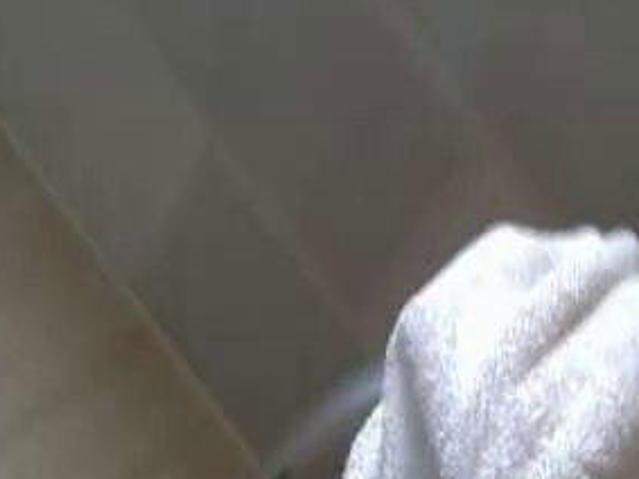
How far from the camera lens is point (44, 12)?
1247 mm

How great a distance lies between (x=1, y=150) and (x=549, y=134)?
91.6cm

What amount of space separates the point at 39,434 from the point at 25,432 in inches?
0.67

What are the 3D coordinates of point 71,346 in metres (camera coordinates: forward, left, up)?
(1.203, 0.371, -0.124)

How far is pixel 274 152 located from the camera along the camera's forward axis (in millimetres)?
1099

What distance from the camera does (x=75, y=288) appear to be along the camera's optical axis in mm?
1266

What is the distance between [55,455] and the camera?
1098 mm

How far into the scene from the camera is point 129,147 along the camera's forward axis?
48.39 inches

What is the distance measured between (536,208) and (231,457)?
0.629m

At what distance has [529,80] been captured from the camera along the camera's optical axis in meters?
0.882

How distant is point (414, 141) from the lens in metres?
0.981

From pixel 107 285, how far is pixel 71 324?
0.307 ft

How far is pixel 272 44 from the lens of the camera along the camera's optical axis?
1.056 m

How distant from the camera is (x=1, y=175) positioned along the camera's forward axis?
1301 millimetres

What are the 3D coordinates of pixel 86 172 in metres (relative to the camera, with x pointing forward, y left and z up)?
(1.285, 0.369, 0.081)

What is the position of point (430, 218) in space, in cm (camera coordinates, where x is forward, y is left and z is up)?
(99.7, -15.4, 2.3)

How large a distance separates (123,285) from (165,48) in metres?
0.329
